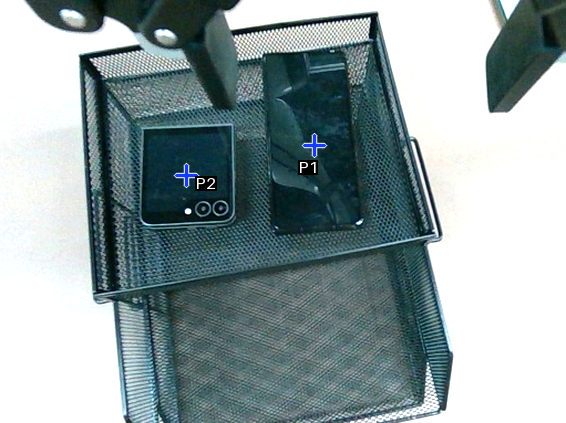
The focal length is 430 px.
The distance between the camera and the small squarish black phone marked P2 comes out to 13 inches.
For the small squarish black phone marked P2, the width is 3 inches.
